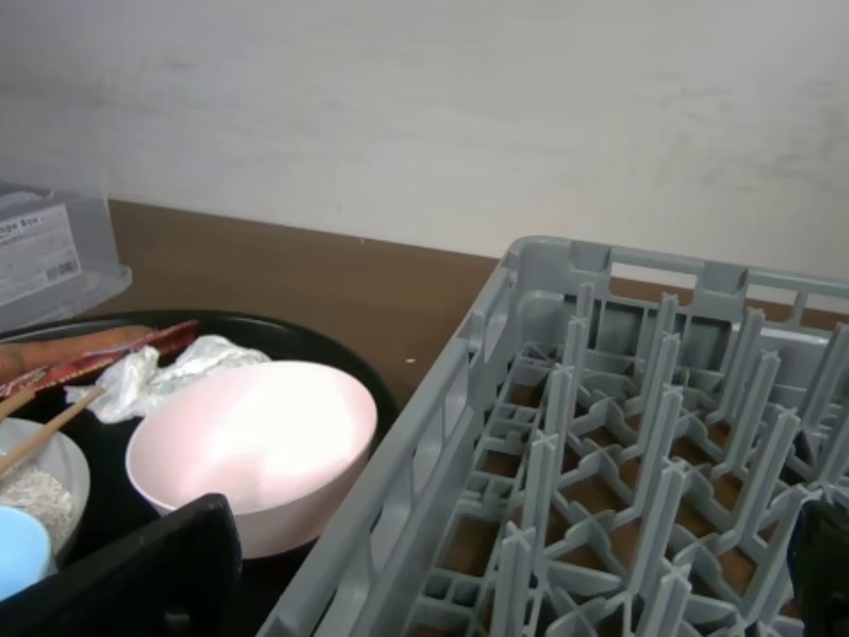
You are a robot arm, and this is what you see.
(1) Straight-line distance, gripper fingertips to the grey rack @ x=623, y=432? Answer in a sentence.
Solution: The straight-line distance between the gripper tips and the grey rack @ x=623, y=432 is 28.7 centimeters.
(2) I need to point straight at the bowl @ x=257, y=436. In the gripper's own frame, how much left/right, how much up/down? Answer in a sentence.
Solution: In the gripper's own frame, pointing the fingers straight at the bowl @ x=257, y=436 calls for a shift of 15.0 centimeters left and 13.6 centimeters down.
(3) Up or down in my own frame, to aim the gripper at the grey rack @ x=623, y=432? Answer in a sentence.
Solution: In the tool frame, pointing straight at the grey rack @ x=623, y=432 requires the gripper to move down.
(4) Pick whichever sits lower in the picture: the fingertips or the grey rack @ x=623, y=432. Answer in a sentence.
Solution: The fingertips are lower in the picture.
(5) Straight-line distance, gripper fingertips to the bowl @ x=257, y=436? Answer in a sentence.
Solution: The straight-line distance between the gripper tips and the bowl @ x=257, y=436 is 29.1 centimeters.
